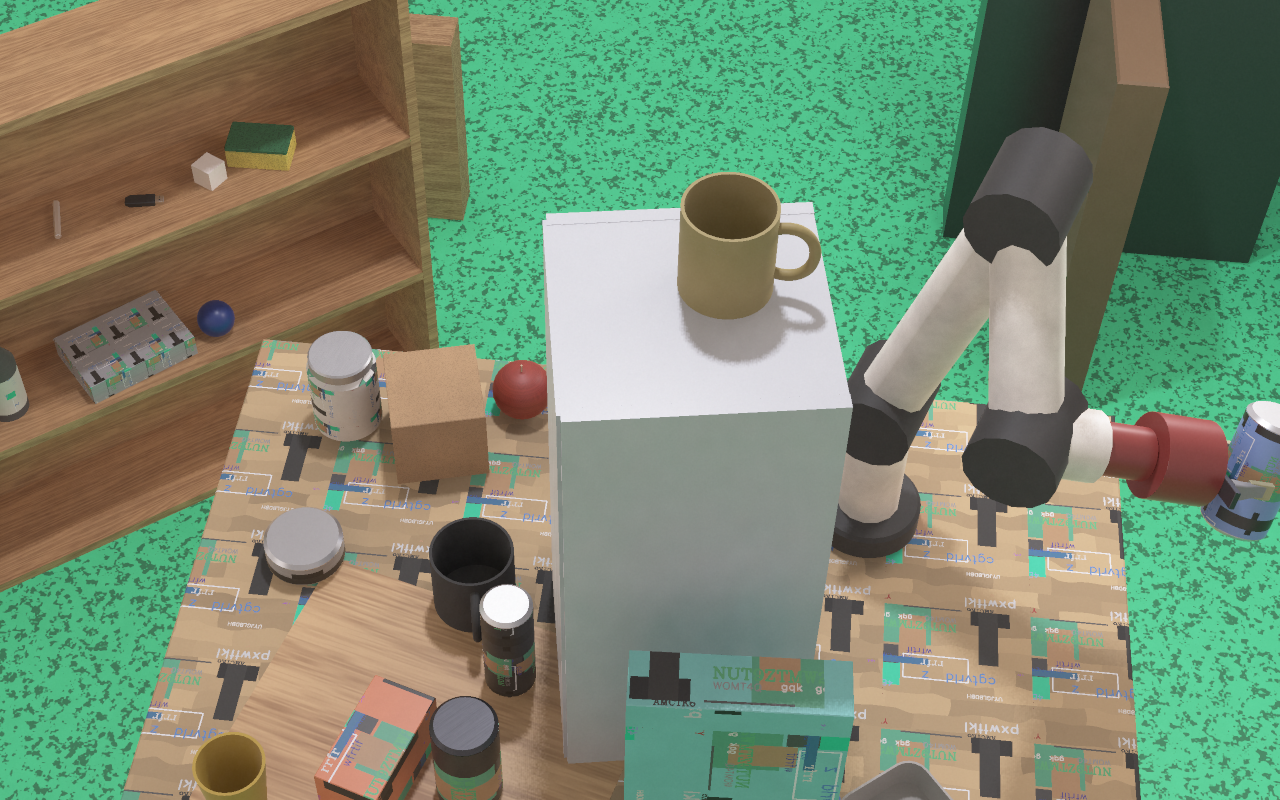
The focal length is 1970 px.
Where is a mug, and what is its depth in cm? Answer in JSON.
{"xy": [468, 563], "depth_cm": 212.5}
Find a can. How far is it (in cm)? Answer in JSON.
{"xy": [466, 750], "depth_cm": 184.6}
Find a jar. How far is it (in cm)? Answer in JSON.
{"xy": [344, 386], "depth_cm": 216.9}
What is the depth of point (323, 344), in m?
2.186
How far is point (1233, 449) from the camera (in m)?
1.851
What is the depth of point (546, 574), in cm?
212.7
